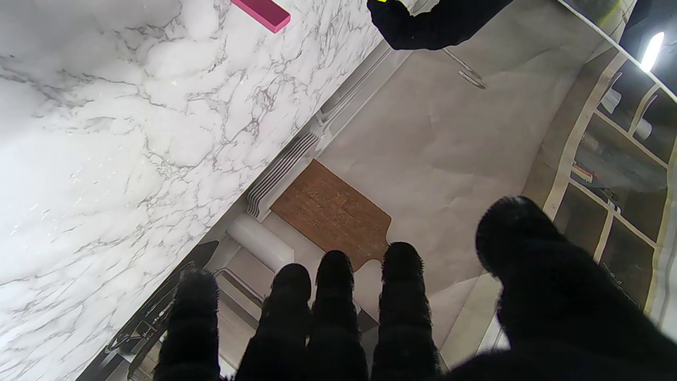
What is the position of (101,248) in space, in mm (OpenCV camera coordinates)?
(-232, 55, 289)

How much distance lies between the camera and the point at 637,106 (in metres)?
0.932

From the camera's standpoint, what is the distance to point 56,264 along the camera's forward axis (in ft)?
0.799

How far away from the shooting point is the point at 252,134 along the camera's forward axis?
0.444 meters

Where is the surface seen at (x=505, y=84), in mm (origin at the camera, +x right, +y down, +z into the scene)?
(516, -325, 849)

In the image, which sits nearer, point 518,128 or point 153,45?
point 153,45

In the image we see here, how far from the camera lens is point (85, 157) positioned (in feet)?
0.659

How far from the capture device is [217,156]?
0.389 m

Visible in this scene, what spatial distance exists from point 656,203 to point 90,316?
1.321 metres

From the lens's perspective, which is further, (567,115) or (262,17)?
(567,115)

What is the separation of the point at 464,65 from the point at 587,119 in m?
0.416

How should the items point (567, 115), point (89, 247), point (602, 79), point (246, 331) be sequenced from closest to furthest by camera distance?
point (89, 247) < point (246, 331) < point (567, 115) < point (602, 79)

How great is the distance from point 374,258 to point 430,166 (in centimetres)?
28.0

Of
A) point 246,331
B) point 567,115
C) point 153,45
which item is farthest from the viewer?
point 567,115

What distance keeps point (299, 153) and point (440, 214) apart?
0.375 metres

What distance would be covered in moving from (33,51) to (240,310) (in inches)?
21.98

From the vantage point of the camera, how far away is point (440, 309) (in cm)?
63.6

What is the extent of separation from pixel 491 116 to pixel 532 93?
0.583 ft

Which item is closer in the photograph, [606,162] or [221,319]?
[221,319]

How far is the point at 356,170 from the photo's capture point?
71.4cm

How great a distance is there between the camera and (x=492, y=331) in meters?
0.629

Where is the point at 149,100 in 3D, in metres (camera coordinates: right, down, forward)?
(-0.138, -0.071, 0.218)

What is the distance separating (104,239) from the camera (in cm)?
28.4
